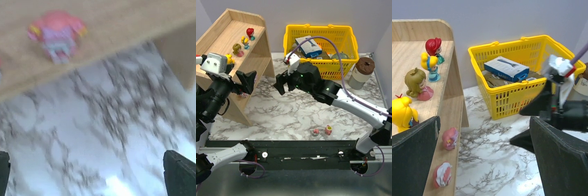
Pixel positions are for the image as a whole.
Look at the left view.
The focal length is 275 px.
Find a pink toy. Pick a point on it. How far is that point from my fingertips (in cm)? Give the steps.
Where the fingertips would meet: at (84, 157), depth: about 14.9 cm
Pink toy: at (57, 33), depth: about 26.8 cm
Ahead = object depth - fingertip depth = 26.8 - 14.9 = 11.9 cm
Right of the fingertips: about -3.2 cm
Down from the fingertips: about -10.6 cm
Straight-line distance = sqrt(ahead^2 + right^2 + down^2) = sqrt(11.9^2 + (-3.2)^2 + (-10.6)^2) = 16.3 cm
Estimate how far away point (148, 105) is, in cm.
51.8
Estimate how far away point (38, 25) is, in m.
0.270
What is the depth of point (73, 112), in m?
0.529
